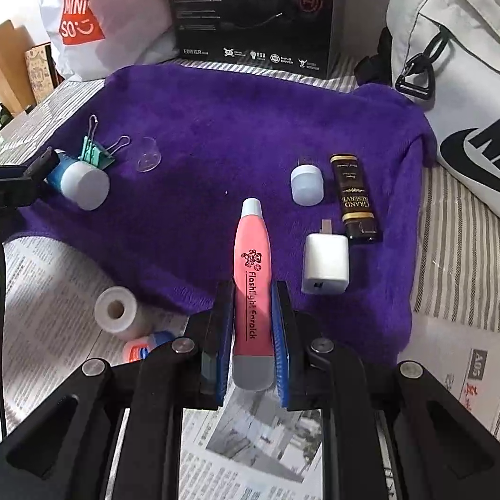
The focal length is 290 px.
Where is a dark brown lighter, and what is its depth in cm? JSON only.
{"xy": [355, 199], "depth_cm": 20.0}
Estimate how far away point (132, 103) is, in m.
0.296
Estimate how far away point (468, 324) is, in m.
0.153
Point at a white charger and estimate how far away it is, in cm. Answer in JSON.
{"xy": [325, 265], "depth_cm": 15.7}
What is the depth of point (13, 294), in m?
0.185
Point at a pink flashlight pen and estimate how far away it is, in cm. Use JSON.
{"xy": [252, 272], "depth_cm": 12.1}
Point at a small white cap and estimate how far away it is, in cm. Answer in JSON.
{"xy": [307, 184], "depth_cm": 19.7}
